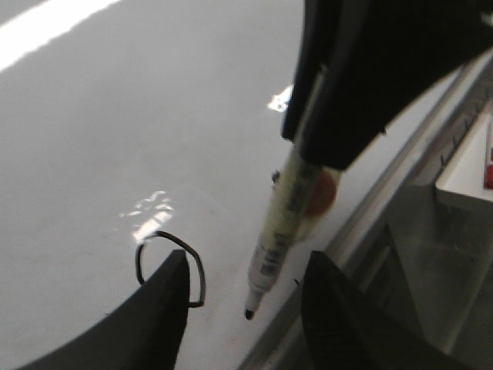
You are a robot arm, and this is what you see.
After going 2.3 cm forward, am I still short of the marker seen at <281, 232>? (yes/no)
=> yes
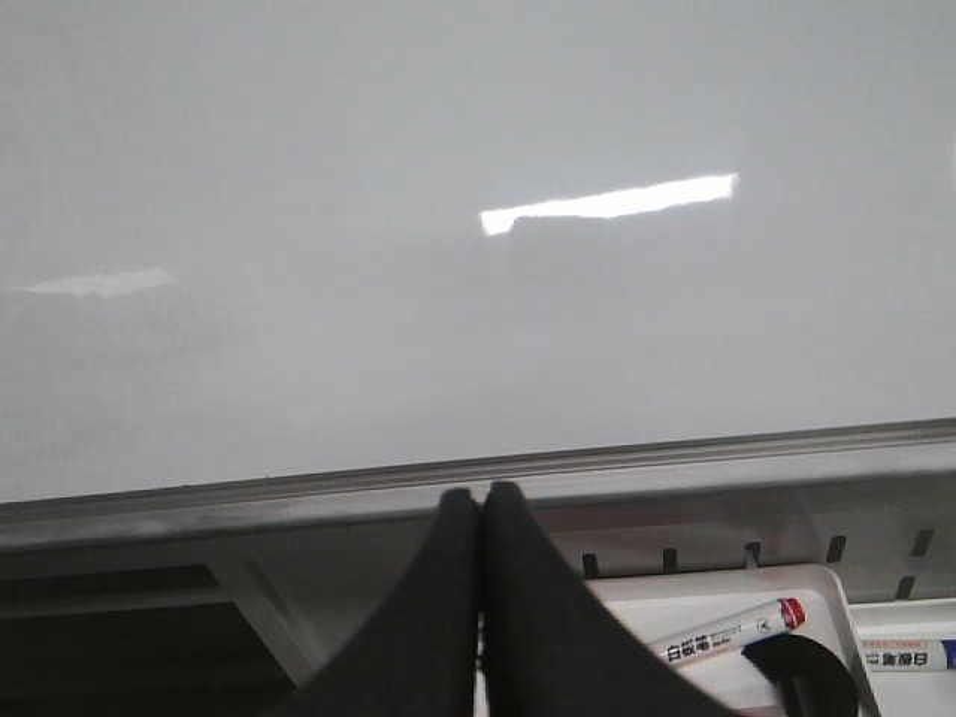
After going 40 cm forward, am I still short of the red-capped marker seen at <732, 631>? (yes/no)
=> no
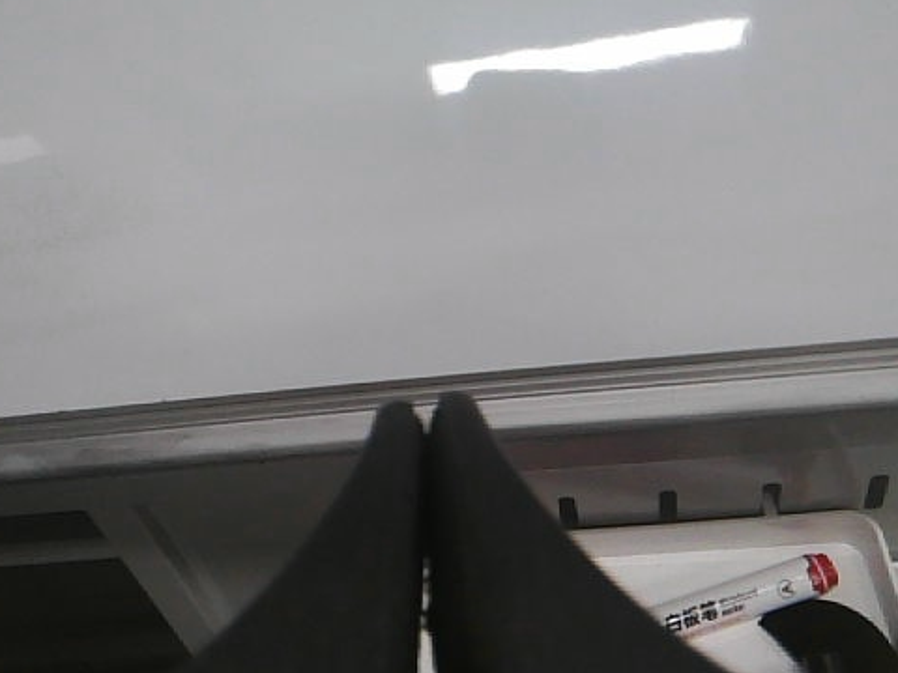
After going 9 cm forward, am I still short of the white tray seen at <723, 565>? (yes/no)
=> yes
